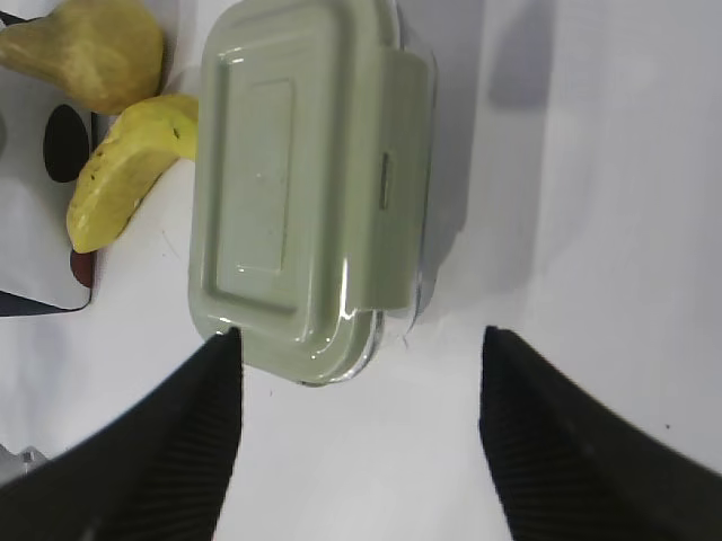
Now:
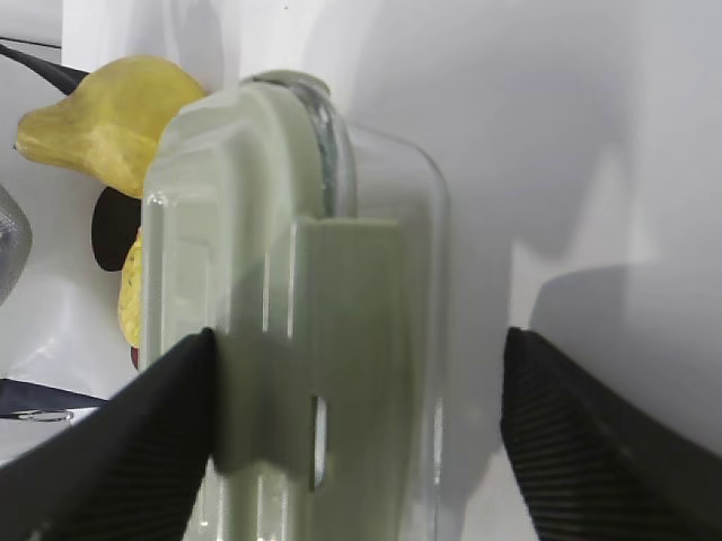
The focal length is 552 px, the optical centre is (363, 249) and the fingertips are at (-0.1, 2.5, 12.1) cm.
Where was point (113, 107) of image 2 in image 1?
[92, 27]
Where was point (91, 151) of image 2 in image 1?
[68, 63]
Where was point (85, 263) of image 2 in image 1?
[36, 171]
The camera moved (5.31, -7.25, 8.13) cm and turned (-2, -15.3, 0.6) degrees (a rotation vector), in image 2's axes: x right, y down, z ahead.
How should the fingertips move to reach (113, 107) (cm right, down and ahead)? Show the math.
Same point in image 1: (92, 27)
Lens distortion: small
With the camera's turn undone = (92, 27) rotated by (2, 15.3, -0.6) degrees = (253, 27)
Disparity in x = 253 - 113 = 140 px
Pixels from centre = 253 - 363 = -110 px
Depth = (focal length * move right - pixels from centre * move ahead) / disparity = (552 * 5.31 - (-110) * 8.13) / 140 = (2931.12 - (-894.3)) / 140 = 3825.42 / 140 = 27.3 cm
Right of the camera ≈ -12.2 cm
Down from the camera ≈ -7.0 cm
Offset = (right, down, depth) - fingertips = (-12.2, -7.0, 27.3) - (-0.1, 2.5, 12.1) = (-12.1, -9.5, 15.2) cm
Would the fingertips close on that exact spot? no
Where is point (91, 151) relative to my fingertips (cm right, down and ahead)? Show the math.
Same point in image 1: (68, 63)
Lens distortion: small
With the camera's turn undone = (68, 63) rotated by (2, 15.3, -0.6) degrees = (233, 63)
Disparity in x = 233 - 91 = 142 px
Pixels from centre = 233 - 363 = -130 px
Depth = (focal length * move right - pixels from centre * move ahead) / disparity = (552 * 5.31 - (-130) * 8.13) / 142 = (2931.12 - (-1056.9)) / 142 = 3988.02 / 142 = 28.1 cm
Right of the camera = (x - centre x) * depth / focal length = (91 - 363) * 28.1 / 552 = -13.8 cm
Down from the camera = (y - centre y) * depth / focal length = (151 - 249) * 28.1 / 552 = -5.0 cm
Offset = (right, down, depth) - fingertips = (-13.8, -5.0, 28.1) - (-0.1, 2.5, 12.1) = (-13.7, -7.5, 16.0) cm
Would the fingertips close on that exact spot? no
